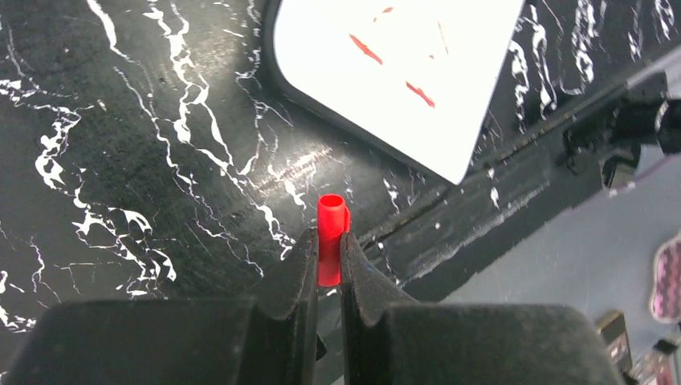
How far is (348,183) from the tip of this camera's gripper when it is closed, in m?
0.222

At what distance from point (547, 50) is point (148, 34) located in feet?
1.450

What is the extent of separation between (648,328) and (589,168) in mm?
375

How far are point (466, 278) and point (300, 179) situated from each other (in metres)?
0.261

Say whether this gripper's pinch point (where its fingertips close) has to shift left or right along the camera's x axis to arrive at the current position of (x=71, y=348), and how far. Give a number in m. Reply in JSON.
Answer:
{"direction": "left", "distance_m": 0.021}

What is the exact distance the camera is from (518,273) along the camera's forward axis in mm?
483

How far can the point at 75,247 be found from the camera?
0.963ft

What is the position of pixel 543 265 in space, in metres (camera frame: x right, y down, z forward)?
(0.302, 0.101, 0.498)

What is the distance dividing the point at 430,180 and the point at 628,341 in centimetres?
51.8

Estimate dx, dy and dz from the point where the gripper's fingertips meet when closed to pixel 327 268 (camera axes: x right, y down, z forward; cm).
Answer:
(0.0, 1.1, -1.2)

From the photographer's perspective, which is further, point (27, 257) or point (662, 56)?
point (662, 56)

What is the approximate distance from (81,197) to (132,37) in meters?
0.139

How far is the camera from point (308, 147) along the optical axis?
346 mm

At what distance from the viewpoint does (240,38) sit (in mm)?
305

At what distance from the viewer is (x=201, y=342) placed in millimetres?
31

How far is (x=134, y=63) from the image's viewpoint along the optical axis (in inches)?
11.08

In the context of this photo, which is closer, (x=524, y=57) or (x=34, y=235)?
(x=34, y=235)

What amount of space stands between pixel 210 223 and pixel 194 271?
50 millimetres

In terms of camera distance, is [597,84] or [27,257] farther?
[597,84]

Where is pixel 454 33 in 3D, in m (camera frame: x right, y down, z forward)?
(0.091, -0.122, 0.259)

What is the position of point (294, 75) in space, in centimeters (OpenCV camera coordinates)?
(-1.7, -5.2, 14.9)

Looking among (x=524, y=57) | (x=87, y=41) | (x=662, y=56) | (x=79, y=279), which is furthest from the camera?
(x=662, y=56)

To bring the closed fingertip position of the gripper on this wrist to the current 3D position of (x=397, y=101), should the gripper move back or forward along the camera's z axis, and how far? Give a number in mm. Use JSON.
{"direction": "forward", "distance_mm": 72}

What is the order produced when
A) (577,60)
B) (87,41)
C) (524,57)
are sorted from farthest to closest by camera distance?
(577,60), (524,57), (87,41)

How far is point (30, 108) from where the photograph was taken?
0.867ft

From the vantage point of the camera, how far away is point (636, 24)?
1.529ft

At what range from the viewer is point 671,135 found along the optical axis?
39.7 centimetres
